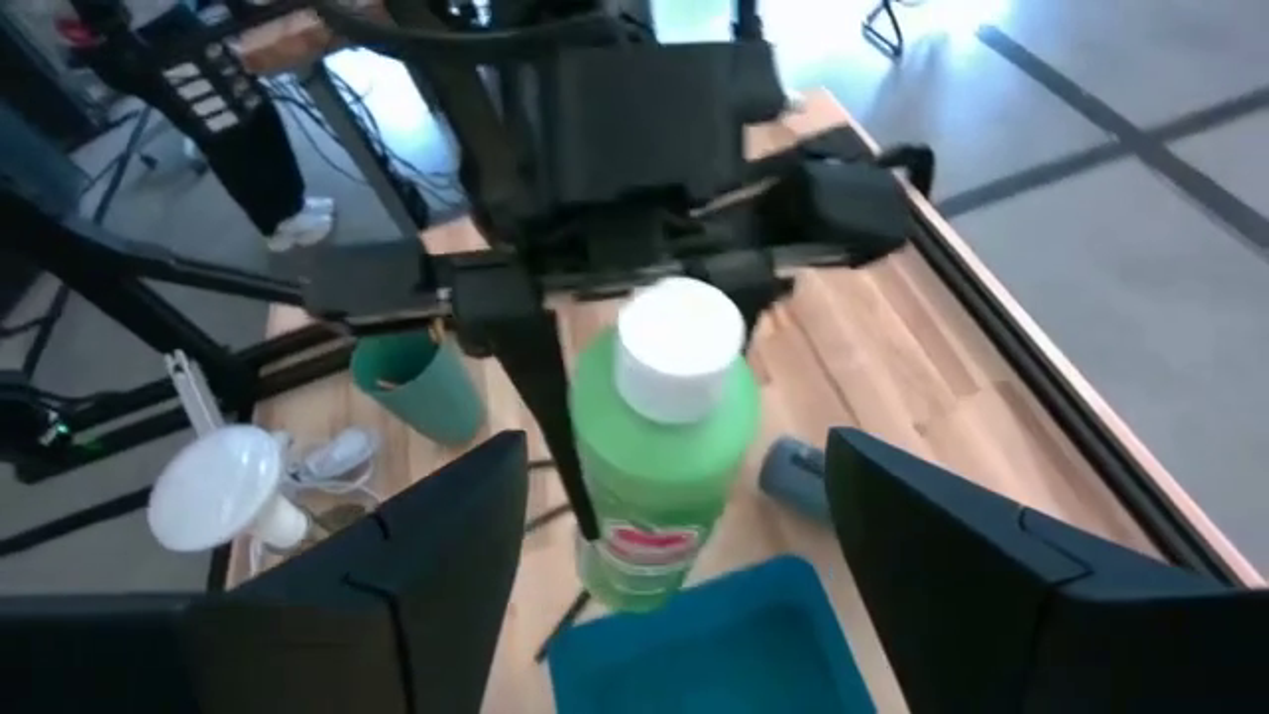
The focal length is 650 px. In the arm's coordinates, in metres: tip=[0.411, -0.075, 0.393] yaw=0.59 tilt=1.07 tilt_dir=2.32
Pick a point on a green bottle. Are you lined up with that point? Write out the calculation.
Green bottle: pixel (663, 393)
Spot straight below the gripper: below the image
Error right in the image ≈ -0.008 m
Error up in the image ≈ 0.024 m
Image right, in the arm's axes = (cos(yaw), sin(yaw)) = (cos(0.59), sin(0.59)) = (0.831, 0.556)
Image up, in the arm's axes = (-sin(yaw), cos(yaw)) = (-0.556, 0.831)
Move = error right × image right + error up × image up = -0.008 × (0.831, 0.556) + 0.024 × (-0.556, 0.831) = (-0.020, 0.015) m
Target = tip + move = (0.411, -0.075) + (-0.020, 0.015) = (0.391, -0.060) m
Length of the move = √((-0.020)² + 0.015²) = 0.025 m
Lined up (within 0.02 m)? 0.025 ≥ 0.02, so no
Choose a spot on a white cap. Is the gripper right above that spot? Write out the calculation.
White cap: pixel (681, 324)
Spot straight below the gripper: below the image
Error right in the image ≈ -0.001 m
Error up in the image ≈ 0.036 m
Image right, in the arm's axes = (cos(yaw), sin(yaw)) = (cos(0.59), sin(0.59)) = (0.831, 0.556)
Image up, in the arm's axes = (-sin(yaw), cos(yaw)) = (-0.556, 0.831)
Move = error right × image right + error up × image up = -0.001 × (0.831, 0.556) + 0.036 × (-0.556, 0.831) = (-0.021, 0.029) m
Target = tip + move = (0.411, -0.075) + (-0.021, 0.029) = (0.390, -0.046) m
Length of the move = √((-0.021)² + 0.029²) = 0.036 m
Lined up (within 0.02 m)? 0.036 ≥ 0.02, so no
